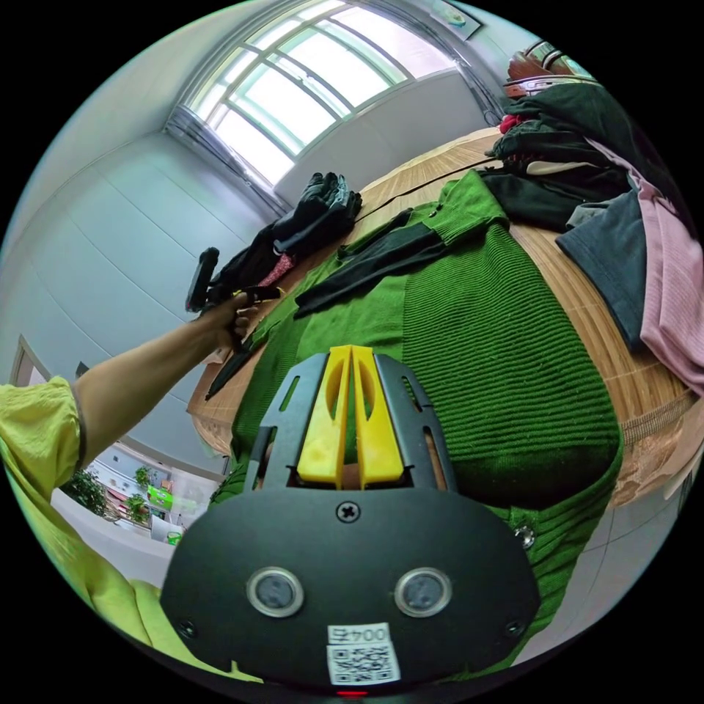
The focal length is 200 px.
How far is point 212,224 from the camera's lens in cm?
182.4

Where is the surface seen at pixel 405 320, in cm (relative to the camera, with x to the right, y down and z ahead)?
(7.4, -4.9, 27.5)

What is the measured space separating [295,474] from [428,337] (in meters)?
0.217

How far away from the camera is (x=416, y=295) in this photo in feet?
0.961

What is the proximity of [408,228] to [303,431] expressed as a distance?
18.47 inches

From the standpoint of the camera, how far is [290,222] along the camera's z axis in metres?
0.767

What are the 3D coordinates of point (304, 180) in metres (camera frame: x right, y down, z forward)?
(-0.607, -2.213, 1.954)

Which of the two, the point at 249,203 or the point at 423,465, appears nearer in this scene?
the point at 423,465

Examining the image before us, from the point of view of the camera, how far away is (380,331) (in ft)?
0.933

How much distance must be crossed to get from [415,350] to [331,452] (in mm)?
196

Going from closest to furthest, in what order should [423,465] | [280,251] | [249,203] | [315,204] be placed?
1. [423,465]
2. [315,204]
3. [280,251]
4. [249,203]

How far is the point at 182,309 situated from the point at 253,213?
69.53 inches

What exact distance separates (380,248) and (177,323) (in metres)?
2.051

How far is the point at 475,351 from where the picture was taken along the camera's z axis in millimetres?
186

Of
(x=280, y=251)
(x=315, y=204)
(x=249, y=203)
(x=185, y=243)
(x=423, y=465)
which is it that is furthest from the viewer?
(x=249, y=203)

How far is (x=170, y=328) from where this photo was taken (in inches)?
56.68

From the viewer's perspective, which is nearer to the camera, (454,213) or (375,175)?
(454,213)

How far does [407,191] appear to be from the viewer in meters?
0.638

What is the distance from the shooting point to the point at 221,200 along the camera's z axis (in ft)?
6.282

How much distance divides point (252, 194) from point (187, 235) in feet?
3.972

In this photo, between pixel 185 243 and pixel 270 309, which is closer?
pixel 270 309

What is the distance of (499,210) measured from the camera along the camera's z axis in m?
0.225

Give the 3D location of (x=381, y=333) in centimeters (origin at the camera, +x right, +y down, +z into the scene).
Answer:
(4.0, -3.2, 28.1)
